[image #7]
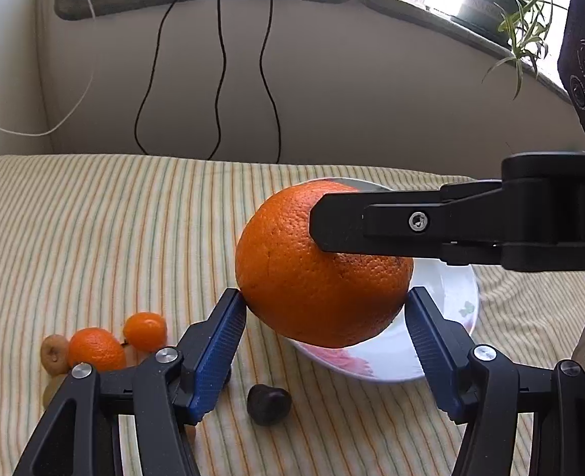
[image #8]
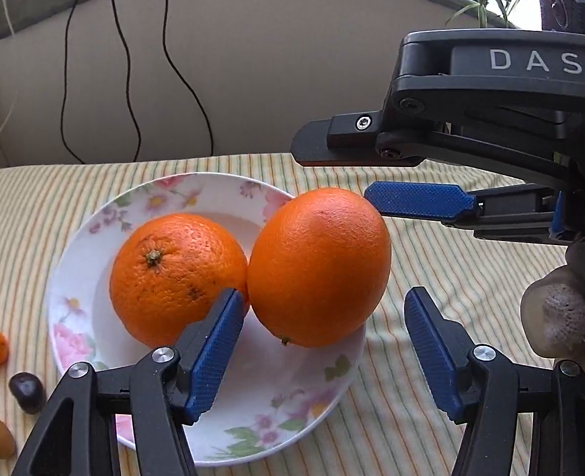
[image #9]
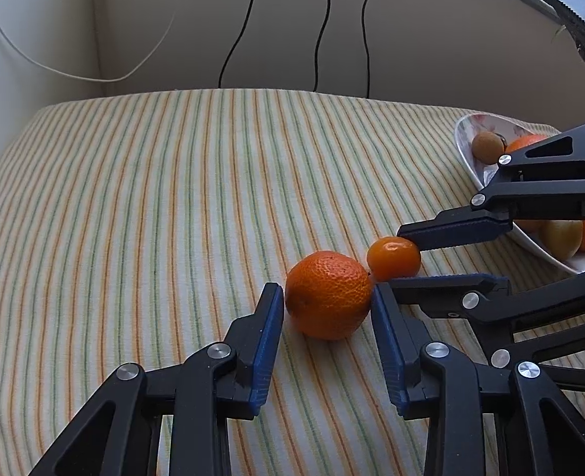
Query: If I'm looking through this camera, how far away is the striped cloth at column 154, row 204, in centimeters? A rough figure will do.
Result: About 16cm
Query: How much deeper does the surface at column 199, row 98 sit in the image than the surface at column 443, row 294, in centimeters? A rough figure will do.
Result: About 11cm
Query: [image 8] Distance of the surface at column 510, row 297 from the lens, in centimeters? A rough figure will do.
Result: About 21cm
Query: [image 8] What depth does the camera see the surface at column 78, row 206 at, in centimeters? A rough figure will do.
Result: About 21cm
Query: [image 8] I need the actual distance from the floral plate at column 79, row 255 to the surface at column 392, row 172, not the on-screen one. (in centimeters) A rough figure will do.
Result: About 27cm
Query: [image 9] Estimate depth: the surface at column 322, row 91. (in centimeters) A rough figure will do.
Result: About 42cm
